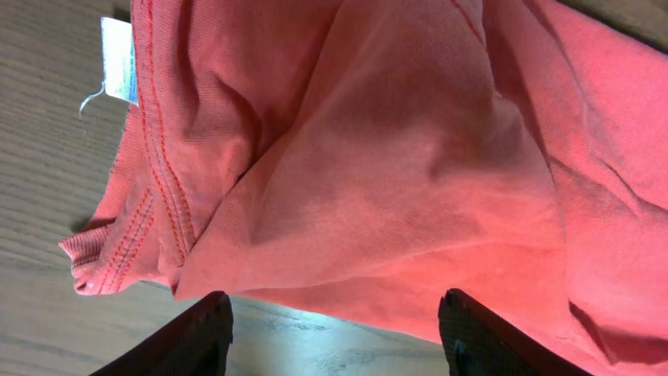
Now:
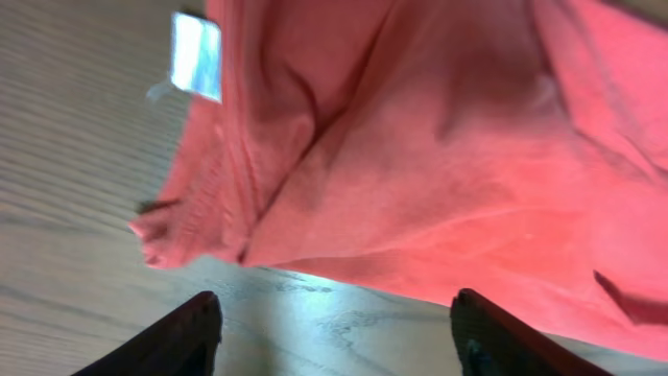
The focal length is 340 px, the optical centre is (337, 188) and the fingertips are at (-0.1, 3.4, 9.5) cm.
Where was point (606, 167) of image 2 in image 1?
[585, 199]
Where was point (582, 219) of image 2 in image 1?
[557, 254]
